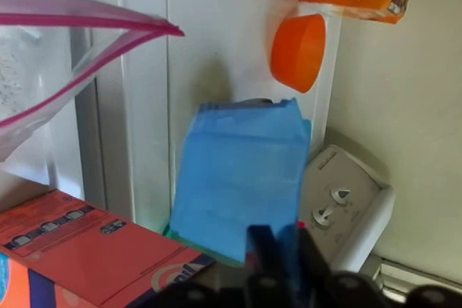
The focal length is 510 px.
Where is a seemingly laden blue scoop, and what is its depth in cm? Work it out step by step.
Pixel: (244, 152)
Edge pixels: (227, 256), (253, 102)
Span in the image = sqrt((253 - 227)^2 + (256 - 102)^2) = 156 px
Real span ≈ 5.5 cm
Depth = focal length * real span / span in the image = 510 * 5.5 / 156 = 18.0 cm
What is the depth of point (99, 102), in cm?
54.5
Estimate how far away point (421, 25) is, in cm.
99.6
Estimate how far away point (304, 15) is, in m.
0.766
